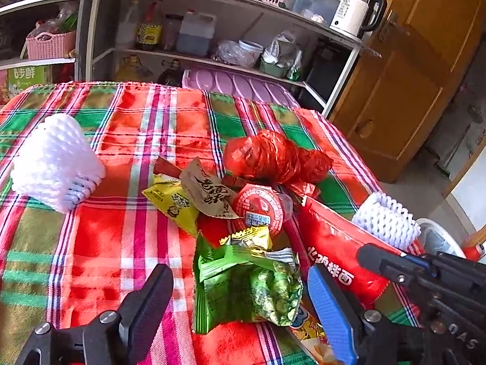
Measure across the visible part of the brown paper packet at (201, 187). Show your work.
Physical size ~ 5.4 cm
Edge pixels: (182, 171), (236, 218)
Size in the image = sqrt((236 - 182)**2 + (218 - 171)**2) = 72 px
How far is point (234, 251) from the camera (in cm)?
14.3
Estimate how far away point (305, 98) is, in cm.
119.6
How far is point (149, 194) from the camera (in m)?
0.163
